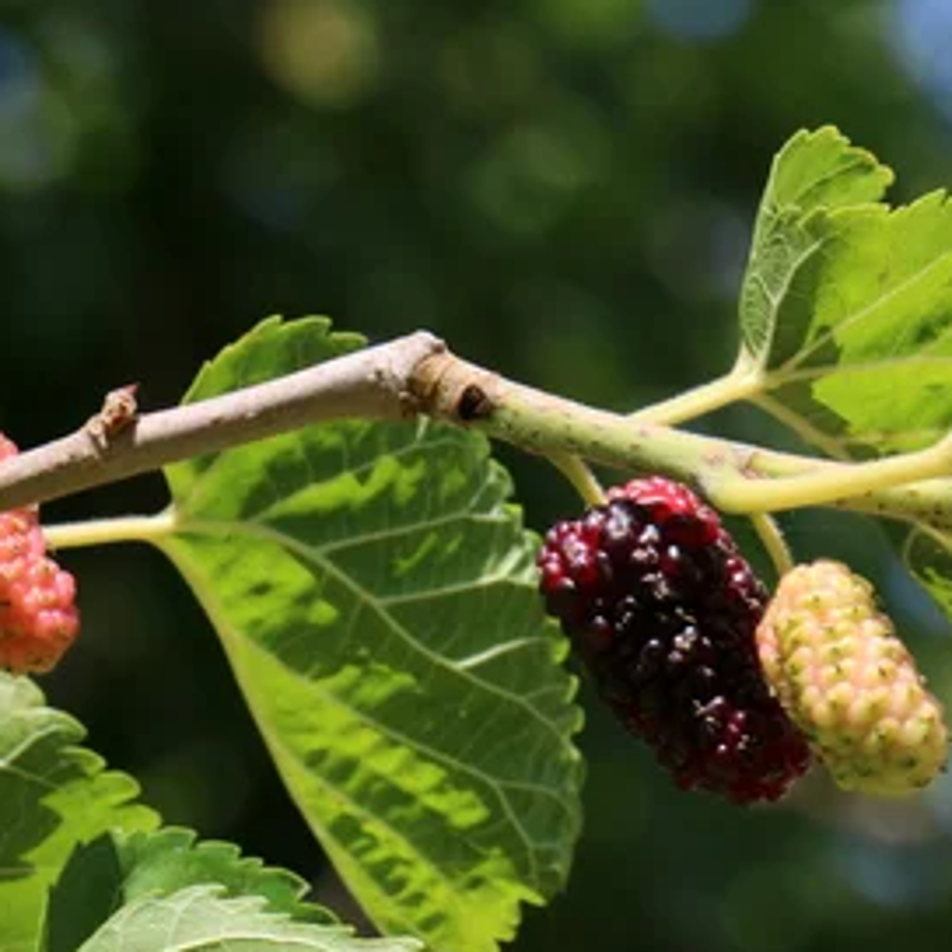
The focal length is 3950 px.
(1) the depth at the red-tinged mulberry at (673, 638)? [mm] No need to be exact. Answer in JSON.
Solution: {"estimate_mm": 258}
(2) Farther one, the spot at pixel (484, 614) or the spot at pixel (173, 932)? Answer in JSON.
Solution: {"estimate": "spot at pixel (484, 614)"}
(3) How far is the green leaf at (390, 649) from me, looking through this camera? [mm] No need to be exact. Answer in JSON.
Solution: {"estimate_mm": 289}
(4) How far away does the spot at pixel (939, 337) sit from the point where this was shot? [mm] No need to be exact. Answer in JSON.
Solution: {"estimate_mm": 262}
(5) Camera distance of the spot at pixel (845, 372)? [mm] No need to be exact. Answer in JSON.
Solution: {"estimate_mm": 266}
